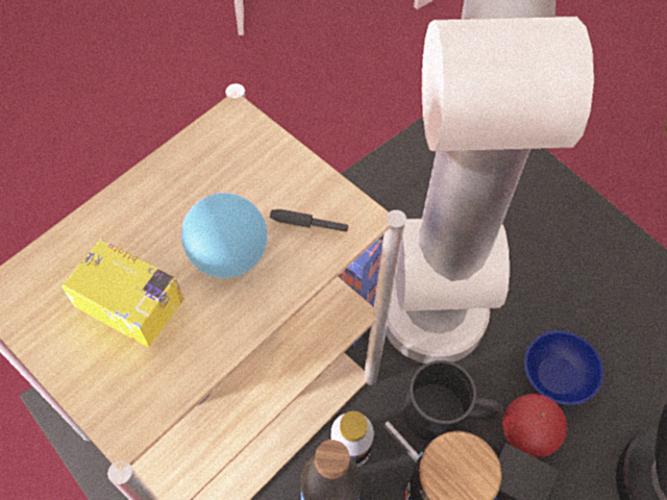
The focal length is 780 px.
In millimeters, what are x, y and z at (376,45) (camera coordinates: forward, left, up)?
(2195, -122, 579)

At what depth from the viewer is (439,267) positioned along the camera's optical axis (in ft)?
2.646

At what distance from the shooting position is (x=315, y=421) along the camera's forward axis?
3.007 feet

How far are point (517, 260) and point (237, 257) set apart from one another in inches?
22.58

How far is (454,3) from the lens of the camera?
7.481 ft

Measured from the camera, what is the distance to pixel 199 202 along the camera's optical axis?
1.856 ft

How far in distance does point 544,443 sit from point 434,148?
413mm

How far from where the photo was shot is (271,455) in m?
0.896

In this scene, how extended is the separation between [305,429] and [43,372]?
0.414 metres

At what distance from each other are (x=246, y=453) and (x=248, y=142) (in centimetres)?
40.4

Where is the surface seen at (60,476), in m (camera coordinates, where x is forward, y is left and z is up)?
(1.594, 0.562, -0.467)

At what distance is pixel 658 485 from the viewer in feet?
2.781

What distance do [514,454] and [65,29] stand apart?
1.867m

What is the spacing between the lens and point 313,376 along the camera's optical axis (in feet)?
2.466

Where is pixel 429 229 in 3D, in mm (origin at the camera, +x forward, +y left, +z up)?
(772, -96, 20)

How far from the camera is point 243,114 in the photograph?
2.221 feet

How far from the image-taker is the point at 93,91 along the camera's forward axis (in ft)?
6.888

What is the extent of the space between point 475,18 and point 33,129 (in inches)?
66.02
